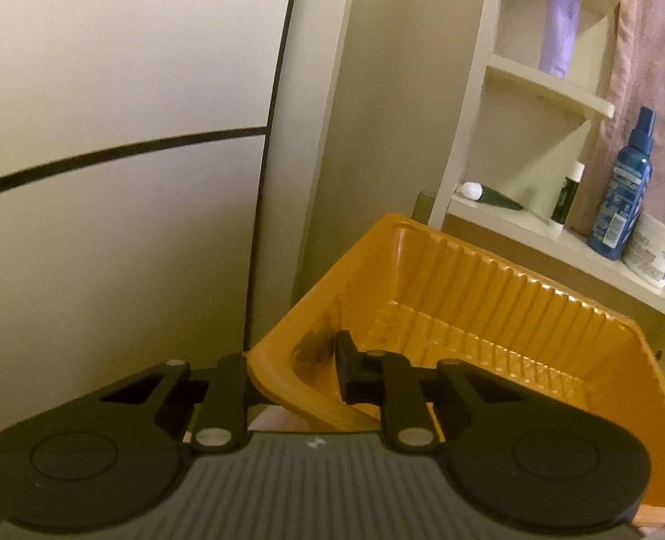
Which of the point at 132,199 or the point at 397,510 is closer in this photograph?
the point at 397,510

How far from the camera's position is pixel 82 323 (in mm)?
240

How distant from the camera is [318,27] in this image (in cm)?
27.7

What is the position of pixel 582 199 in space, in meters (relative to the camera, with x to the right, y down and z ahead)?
(0.270, -0.073, 0.292)

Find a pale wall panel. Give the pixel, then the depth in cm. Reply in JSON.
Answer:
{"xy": [116, 100], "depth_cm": 19.7}

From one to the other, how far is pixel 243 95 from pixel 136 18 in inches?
5.72

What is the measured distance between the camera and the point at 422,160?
1.286 ft

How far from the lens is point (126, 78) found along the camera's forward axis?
0.639 feet

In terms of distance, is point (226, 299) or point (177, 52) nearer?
point (177, 52)

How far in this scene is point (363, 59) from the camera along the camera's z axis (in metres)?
0.366

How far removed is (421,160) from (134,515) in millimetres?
419

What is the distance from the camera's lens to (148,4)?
0.567 ft

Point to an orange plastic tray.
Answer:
(486, 313)

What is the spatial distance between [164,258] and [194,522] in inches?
12.10

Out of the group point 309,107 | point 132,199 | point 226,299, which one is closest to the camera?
point 132,199

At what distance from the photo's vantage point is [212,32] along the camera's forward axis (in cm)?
23.9

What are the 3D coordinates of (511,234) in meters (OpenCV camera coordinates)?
(0.159, -0.030, 0.274)

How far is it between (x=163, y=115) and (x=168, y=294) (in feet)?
0.592

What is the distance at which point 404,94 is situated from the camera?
367 millimetres
